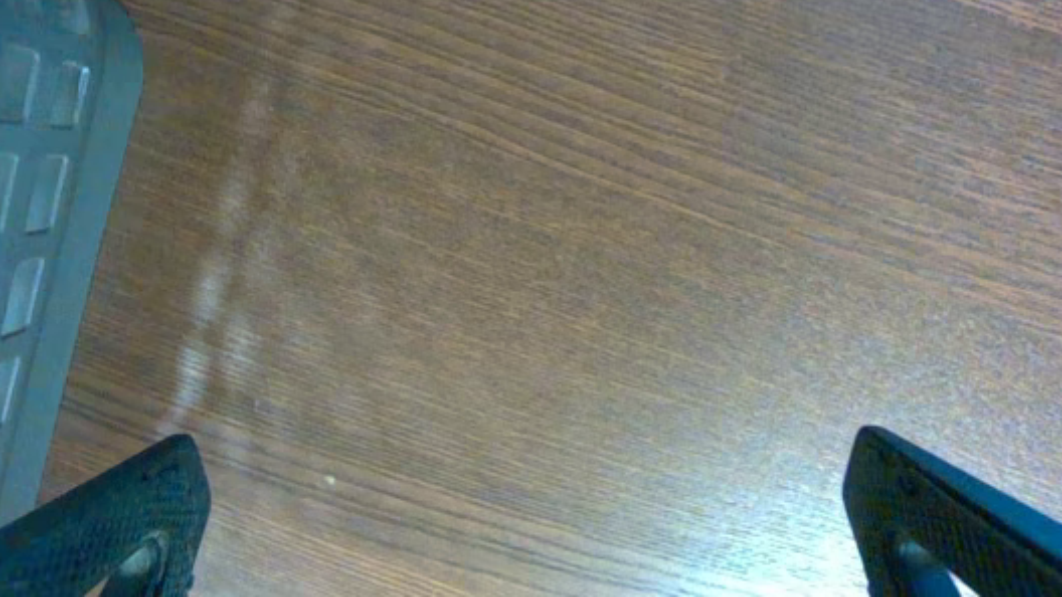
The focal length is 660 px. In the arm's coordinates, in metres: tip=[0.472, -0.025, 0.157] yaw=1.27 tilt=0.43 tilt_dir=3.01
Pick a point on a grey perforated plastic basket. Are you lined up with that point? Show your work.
Grey perforated plastic basket: pixel (13, 45)
Spot straight below the gripper: (558, 307)
Error right in the picture ≈ -0.152 m
Error up in the picture ≈ 0.084 m
Picture right, in the arm's axes = (cos(yaw), sin(yaw)) = (cos(1.27), sin(1.27)) = (0.296, 0.955)
Picture up, in the arm's axes = (-sin(yaw), cos(yaw)) = (-0.955, 0.296)
Move = error right × picture right + error up × picture up = -0.152 × (0.296, 0.955) + 0.084 × (-0.955, 0.296) = (-0.125, -0.120) m
Goal = tip + move = (0.472, -0.025) + (-0.125, -0.120) = (0.347, -0.145) m
Distance to move = √((-0.125)² + (-0.120)²) = 0.173 m
Lined up (within 0.02 m)? 0.173 ≥ 0.02, so no
